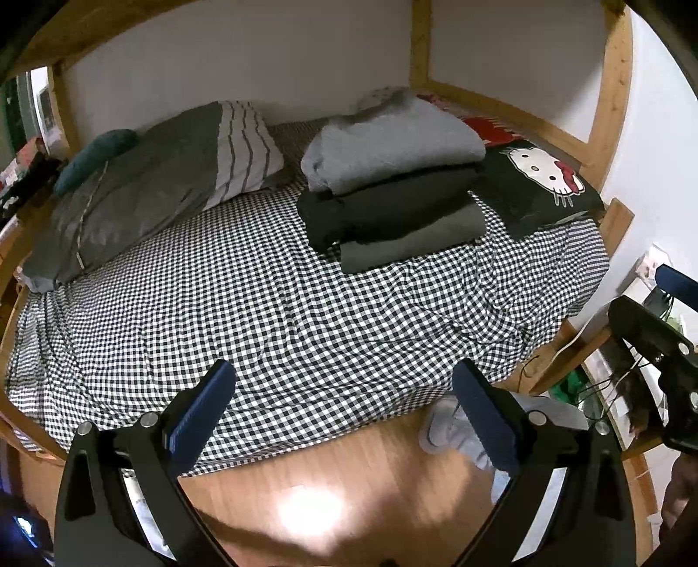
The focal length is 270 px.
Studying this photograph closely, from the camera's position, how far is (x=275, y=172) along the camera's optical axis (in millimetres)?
729

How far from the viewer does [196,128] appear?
0.94 metres

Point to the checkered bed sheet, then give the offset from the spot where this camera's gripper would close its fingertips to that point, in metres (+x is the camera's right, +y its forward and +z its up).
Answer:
(271, 314), offset (-0.126, 0.319, -0.008)

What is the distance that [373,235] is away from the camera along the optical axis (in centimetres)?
42.9

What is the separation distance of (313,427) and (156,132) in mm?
1474

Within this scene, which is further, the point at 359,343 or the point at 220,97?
the point at 220,97

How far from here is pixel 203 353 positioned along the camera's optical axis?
0.42m

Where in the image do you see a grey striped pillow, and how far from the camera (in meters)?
[144,187], 0.702 meters

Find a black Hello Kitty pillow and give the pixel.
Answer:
(536, 183)

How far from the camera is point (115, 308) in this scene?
47.6 centimetres

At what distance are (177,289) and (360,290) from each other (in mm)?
400

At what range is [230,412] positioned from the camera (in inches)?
13.87

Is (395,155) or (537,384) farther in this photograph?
(537,384)

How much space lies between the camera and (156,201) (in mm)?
675

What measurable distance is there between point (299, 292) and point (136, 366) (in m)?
0.38

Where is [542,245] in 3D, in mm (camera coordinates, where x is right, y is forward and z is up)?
(417, 445, 94)

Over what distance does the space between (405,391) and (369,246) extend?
0.24m

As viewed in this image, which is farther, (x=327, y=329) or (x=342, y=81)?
(x=342, y=81)

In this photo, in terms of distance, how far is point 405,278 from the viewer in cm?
45.4

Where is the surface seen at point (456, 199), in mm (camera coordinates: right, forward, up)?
(183, 392, 148)
